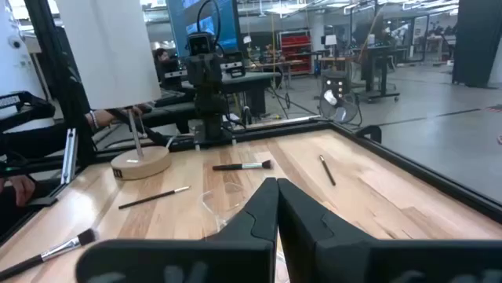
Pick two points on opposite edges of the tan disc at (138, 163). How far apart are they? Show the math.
Physical size ≈ 12.7 cm
Endpoints: (113, 170), (168, 156)
Size in the image = √((168 − 113)² + (170 − 156)²) = 57 px
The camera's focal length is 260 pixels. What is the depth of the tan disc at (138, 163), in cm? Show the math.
Distance from the camera = focal length × physical size / size in the image = 260 × 12.7 / 57 = 57.9 cm
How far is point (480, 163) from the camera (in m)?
2.181
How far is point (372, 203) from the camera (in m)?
0.412
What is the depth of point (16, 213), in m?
0.500
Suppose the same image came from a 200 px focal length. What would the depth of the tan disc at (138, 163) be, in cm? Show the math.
Distance from the camera = focal length × physical size / size in the image = 200 × 12.7 / 57 = 44.6 cm
